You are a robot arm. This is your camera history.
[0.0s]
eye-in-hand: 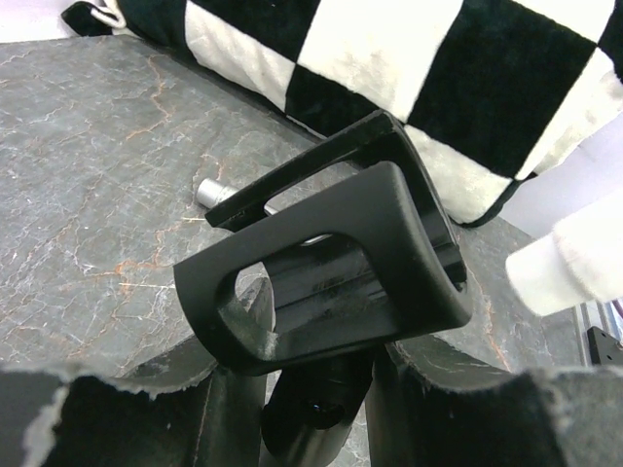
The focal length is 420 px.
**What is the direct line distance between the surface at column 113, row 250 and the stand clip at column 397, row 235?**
11.4 inches.

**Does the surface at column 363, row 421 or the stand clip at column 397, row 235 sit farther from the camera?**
The surface at column 363, row 421.

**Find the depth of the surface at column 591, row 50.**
16.9 inches.

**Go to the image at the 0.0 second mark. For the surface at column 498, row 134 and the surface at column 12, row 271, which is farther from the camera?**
The surface at column 498, row 134.

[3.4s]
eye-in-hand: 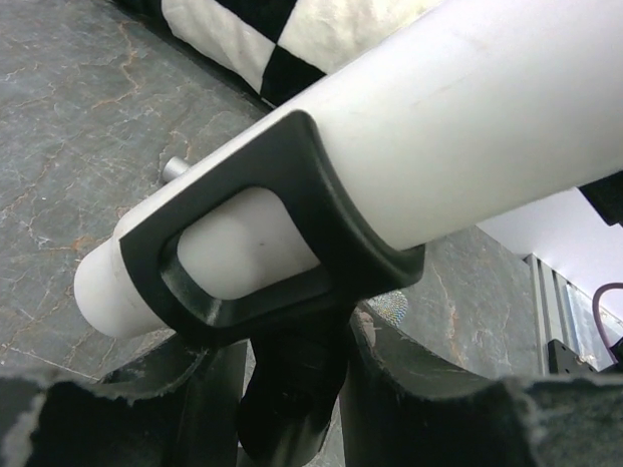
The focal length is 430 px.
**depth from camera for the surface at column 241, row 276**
3.2 inches.

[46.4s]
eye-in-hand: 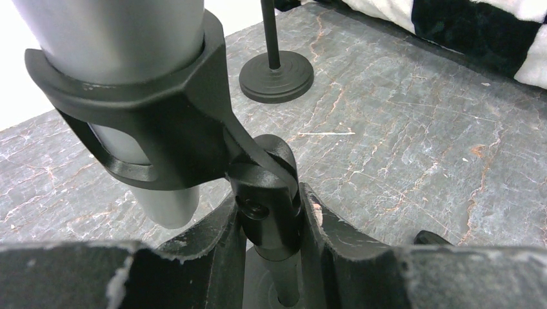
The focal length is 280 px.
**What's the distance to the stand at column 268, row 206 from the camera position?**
3.9 inches.

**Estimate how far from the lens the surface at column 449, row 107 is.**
13.8 inches.

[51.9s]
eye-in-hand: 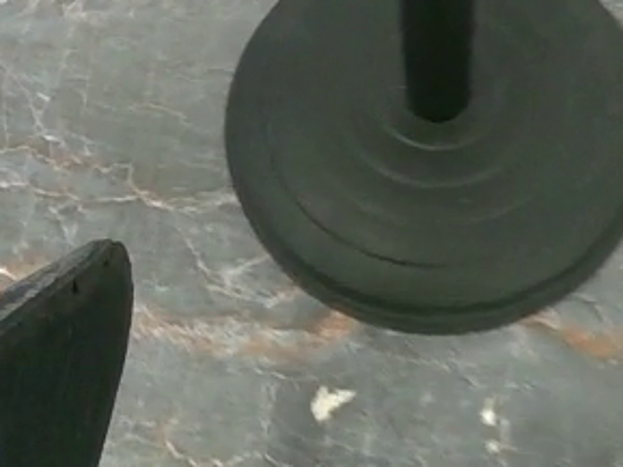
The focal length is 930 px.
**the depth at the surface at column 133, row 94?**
10.4 inches.

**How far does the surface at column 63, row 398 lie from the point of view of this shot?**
5.0 inches.

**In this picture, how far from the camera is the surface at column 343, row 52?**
9.5 inches.

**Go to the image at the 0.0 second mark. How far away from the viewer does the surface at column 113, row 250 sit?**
12.1 inches.

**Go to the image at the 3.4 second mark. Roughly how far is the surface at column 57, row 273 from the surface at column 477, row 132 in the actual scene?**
10.7 inches.

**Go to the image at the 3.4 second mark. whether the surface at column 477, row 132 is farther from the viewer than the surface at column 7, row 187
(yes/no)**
No.

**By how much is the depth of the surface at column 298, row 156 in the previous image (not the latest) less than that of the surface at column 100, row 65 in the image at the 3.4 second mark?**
4.5 inches.

